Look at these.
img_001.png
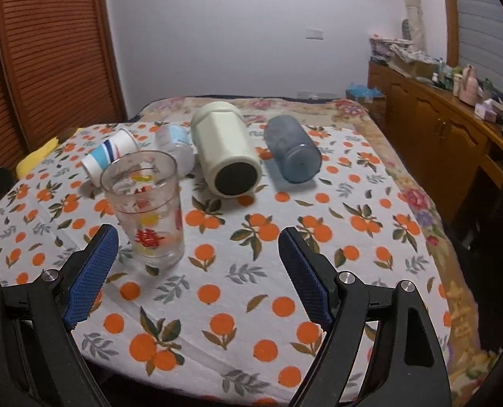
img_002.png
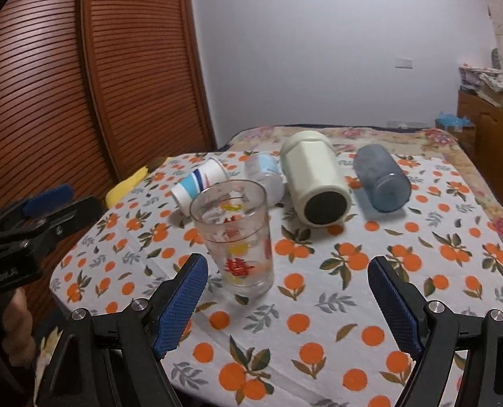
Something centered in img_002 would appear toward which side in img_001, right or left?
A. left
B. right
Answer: A. left
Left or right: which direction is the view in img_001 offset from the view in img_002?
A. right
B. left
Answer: A. right
